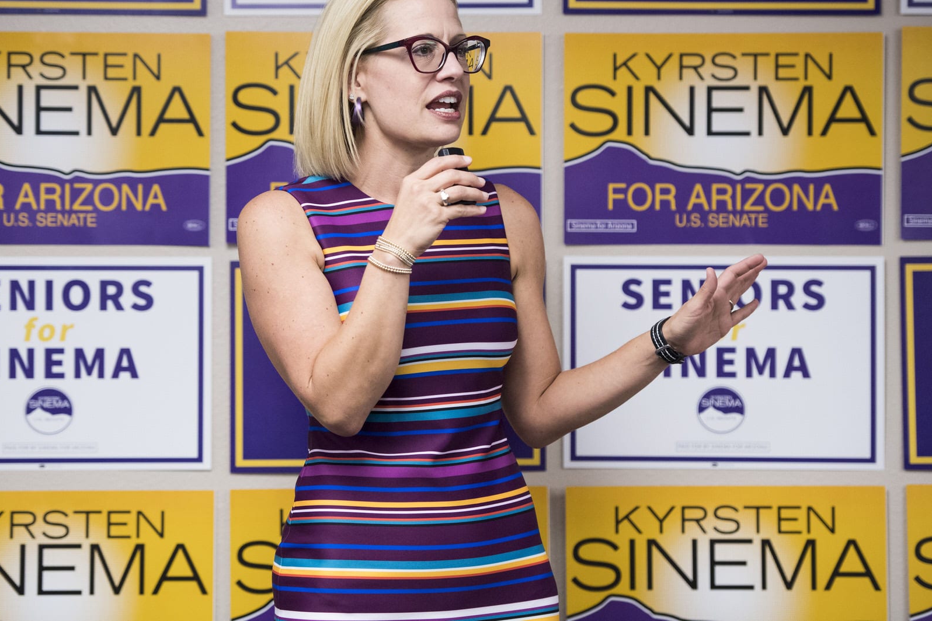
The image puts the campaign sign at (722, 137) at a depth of 184 centimeters.
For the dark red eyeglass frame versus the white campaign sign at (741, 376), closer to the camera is the dark red eyeglass frame.
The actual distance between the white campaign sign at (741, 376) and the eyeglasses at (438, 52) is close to 82 centimeters.
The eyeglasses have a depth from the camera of 135 centimeters.
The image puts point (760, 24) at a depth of 183 centimeters.
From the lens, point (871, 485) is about 183 centimeters away.
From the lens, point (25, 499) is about 180 centimeters away.
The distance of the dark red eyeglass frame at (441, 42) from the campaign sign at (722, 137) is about 68 centimeters.
